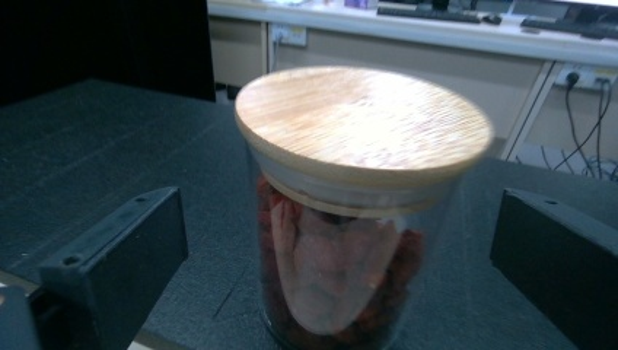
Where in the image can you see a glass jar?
(343, 270)

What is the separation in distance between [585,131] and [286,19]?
61.02 inches

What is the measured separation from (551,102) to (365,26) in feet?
3.064

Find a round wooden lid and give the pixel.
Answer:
(365,120)

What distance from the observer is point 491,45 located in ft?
4.623

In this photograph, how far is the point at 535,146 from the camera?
156.7cm

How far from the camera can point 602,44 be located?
50.61 inches

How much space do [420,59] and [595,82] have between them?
2.361ft

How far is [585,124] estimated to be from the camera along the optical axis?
1440 millimetres

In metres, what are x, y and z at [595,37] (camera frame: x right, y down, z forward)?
(1.257, -0.602, 1.383)

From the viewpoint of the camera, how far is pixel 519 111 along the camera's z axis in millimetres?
1510

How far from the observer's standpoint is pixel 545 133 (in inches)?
59.86

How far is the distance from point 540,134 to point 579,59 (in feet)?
1.190

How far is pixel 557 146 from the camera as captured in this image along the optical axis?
153.2 centimetres

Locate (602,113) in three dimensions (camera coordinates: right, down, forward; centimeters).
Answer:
(129.8, -27.2, 138.9)

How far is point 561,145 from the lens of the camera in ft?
4.994
